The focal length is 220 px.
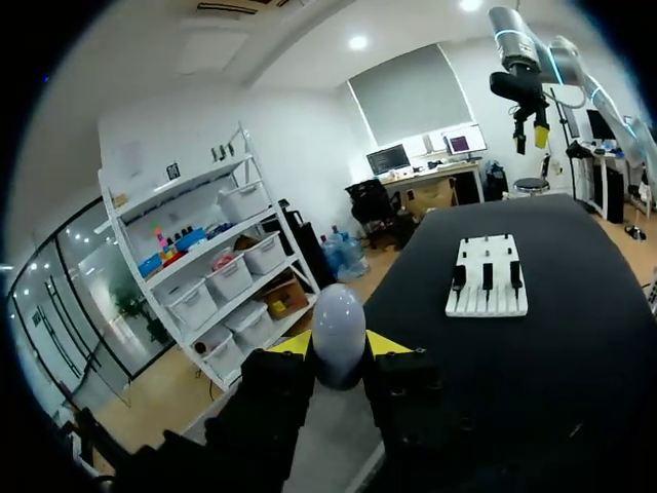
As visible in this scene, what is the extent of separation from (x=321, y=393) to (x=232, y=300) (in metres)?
1.197

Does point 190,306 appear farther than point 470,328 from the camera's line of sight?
Yes

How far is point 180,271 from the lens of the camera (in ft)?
4.466

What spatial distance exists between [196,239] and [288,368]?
4.618 ft

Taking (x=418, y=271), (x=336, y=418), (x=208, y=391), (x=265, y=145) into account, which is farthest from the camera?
(x=265, y=145)

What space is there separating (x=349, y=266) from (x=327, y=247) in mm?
294

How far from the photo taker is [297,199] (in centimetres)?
230.7

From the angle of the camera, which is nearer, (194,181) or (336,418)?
(336,418)

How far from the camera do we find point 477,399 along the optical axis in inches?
7.07

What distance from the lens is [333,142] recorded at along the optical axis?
8.969 feet

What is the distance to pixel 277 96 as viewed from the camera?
6.841 ft

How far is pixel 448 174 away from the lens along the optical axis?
2.039 m

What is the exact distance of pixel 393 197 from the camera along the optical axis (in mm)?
2360

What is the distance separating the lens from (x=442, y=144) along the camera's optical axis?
242.6 cm

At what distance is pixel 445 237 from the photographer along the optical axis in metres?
0.617

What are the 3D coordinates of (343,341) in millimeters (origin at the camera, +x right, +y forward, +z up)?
(2, 89, -40)

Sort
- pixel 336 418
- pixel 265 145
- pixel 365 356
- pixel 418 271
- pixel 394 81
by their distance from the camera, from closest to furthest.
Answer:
pixel 365 356, pixel 336 418, pixel 418 271, pixel 265 145, pixel 394 81

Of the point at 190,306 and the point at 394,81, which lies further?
the point at 394,81

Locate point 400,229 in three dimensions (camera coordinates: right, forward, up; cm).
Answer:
(70.1, 236.1, 23.7)

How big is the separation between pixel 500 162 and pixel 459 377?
2.976 m

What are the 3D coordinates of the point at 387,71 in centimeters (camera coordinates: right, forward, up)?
(70.0, 224.4, 256.0)

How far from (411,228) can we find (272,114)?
81.04 inches

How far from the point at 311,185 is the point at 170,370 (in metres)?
2.749
